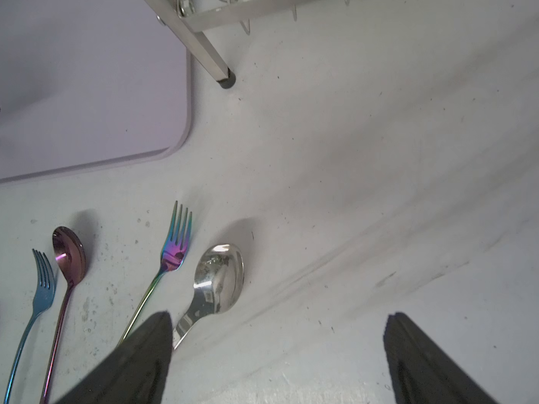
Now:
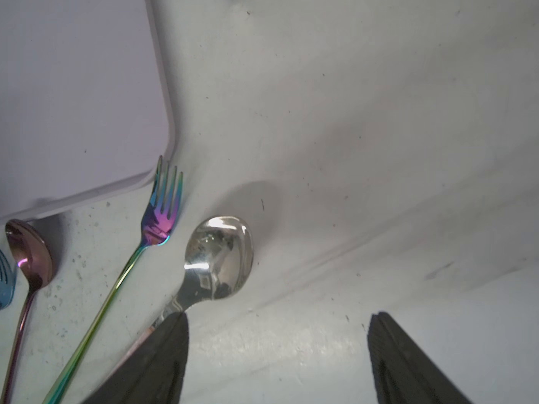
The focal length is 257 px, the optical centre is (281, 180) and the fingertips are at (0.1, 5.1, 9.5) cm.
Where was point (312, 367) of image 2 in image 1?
[295, 367]
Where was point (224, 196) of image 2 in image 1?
[223, 230]
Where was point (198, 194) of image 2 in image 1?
[204, 229]
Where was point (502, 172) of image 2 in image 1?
[424, 200]
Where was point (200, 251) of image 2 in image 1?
[206, 273]
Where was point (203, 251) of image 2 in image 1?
[208, 272]
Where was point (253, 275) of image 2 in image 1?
[245, 291]
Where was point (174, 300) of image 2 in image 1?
[185, 316]
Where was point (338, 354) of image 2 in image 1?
[315, 354]
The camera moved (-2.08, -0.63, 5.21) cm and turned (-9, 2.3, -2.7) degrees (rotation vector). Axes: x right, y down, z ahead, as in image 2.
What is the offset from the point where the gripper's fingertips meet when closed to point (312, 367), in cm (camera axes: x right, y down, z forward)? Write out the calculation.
In image 1: (295, 367)
Lens distortion: small
Corrected for the turn = (295, 367) rotated by (9, -2.3, 2.7) degrees = (277, 311)
Disparity in y = 311 - 367 = -56 px
Pixels from centre = 311 - 180 = 131 px
Depth = (focal length * move down - pixels from centre * move ahead) / disparity = (257 * (-0.63) - 131 * 5.21) / (-56) = (-161.91 - 682.51) / (-56) = -844.42 / (-56) = 15.1 cm
Right of the camera ≈ 1.8 cm
Down from the camera ≈ 10.3 cm
Offset = (right, down, depth) - fingertips = (1.8, 10.3, 15.1) - (0.1, 5.1, 9.5) = (1.7, 5.2, 5.6) cm
Is that point where the fingertips would close? no
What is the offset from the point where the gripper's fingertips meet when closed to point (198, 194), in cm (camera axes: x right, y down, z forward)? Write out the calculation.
In image 1: (204, 229)
Lens distortion: small
Corrected for the turn = (204, 229) rotated by (9, -2.3, 2.7) degrees = (193, 185)
Disparity in y = 185 - 194 = -9 px, too small to triangulate
Depth by eye ≈ 16.2 cm
Right of the camera = (x - centre x) * depth / focal length = (198 - 281) * 16.2 / 257 = -5.2 cm
Down from the camera = (y - centre y) * depth / focal length = (194 - 180) * 16.2 / 257 = 0.9 cm
Offset = (right, down, depth) - fingertips = (-5.2, 0.9, 16.2) - (0.1, 5.1, 9.5) = (-5.3, -4.2, 6.7) cm
Is that point where the fingertips would close? no
